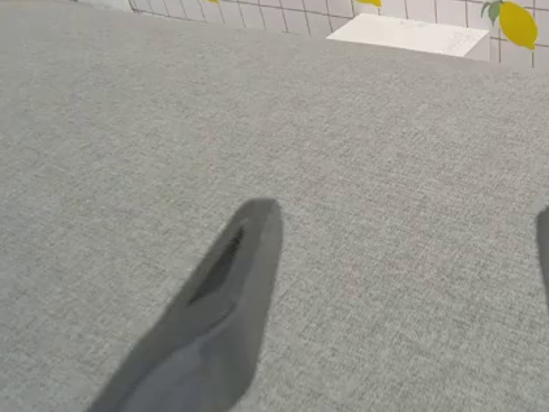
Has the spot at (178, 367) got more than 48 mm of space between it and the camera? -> Yes
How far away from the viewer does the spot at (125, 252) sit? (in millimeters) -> 254 mm from the camera.
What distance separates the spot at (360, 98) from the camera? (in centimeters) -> That's 32.0 cm.
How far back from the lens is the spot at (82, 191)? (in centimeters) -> Around 29.3 cm.
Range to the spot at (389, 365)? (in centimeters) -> Estimated at 18.8 cm.
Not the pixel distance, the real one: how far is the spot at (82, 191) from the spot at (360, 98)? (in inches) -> That's roughly 5.3 in.
